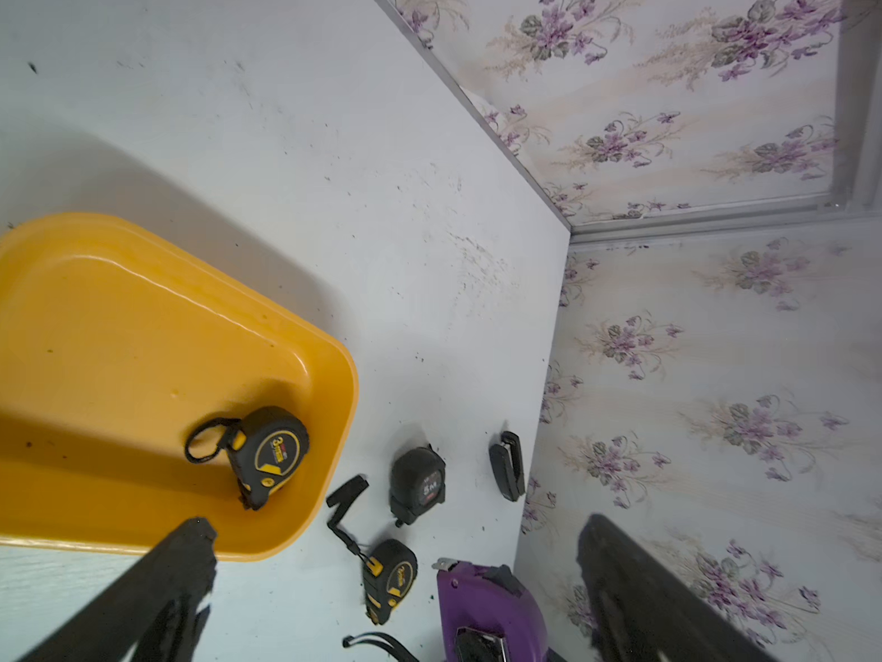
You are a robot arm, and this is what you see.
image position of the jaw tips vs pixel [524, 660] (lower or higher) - higher
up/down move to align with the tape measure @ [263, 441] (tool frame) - 13.0 cm down
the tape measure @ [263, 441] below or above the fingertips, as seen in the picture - above
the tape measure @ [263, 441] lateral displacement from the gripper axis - 10.7 cm to the left
